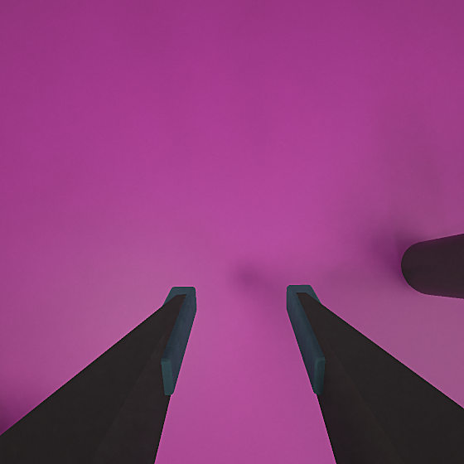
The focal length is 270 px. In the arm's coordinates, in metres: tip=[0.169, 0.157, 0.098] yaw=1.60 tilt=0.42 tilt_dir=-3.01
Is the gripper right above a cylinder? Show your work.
Cylinder: pixel (436, 267)
Going straight down, the gripper lands at: (244, 291)
Offset right in the image ≈ 0.081 m
Offset up in the image ≈ 0.011 m
Image right, in the arm's axes = (cos(yaw), sin(yaw)) = (cos(1.60), sin(1.60)) = (-0.029, 1.000)
Image up, in the arm's axes = (-sin(yaw), cos(yaw)) = (-1.000, -0.029)
Move = offset right * image right + offset up * image up = 0.081 * (-0.029, 1.000) + 0.011 * (-1.000, -0.029) = (-0.013, 0.081) m
Goal = tip + move = (0.169, 0.157) + (-0.013, 0.081) = (0.156, 0.238) m
Length of the move = sqrt((-0.013)^2 + 0.081^2) = 0.082 m
Lined up (within 0.02 m)? 0.082 >= 0.02, so no
